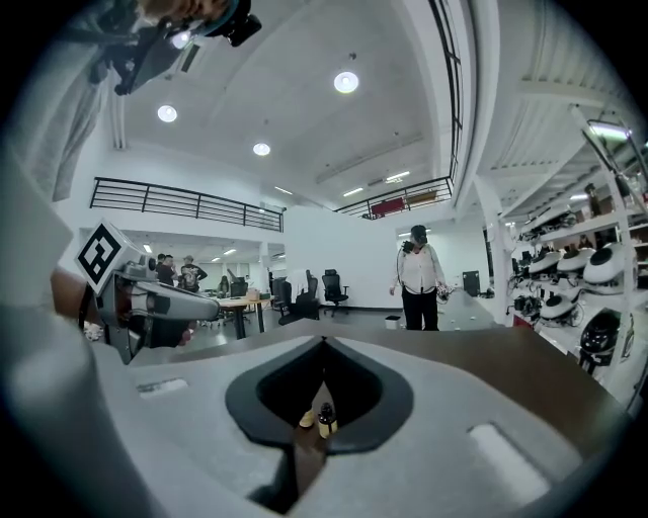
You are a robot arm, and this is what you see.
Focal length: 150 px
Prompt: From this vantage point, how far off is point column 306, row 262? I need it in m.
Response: 4.7

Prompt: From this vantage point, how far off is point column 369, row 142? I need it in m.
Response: 4.8

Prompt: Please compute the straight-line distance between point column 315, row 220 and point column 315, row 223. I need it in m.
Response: 0.1

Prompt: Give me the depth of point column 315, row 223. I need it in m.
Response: 4.6

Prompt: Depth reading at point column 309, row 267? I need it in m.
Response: 4.7

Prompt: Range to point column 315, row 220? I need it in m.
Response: 4.6

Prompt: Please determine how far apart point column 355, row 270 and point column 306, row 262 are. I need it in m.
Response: 1.6

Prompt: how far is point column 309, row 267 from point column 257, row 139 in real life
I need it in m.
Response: 4.7

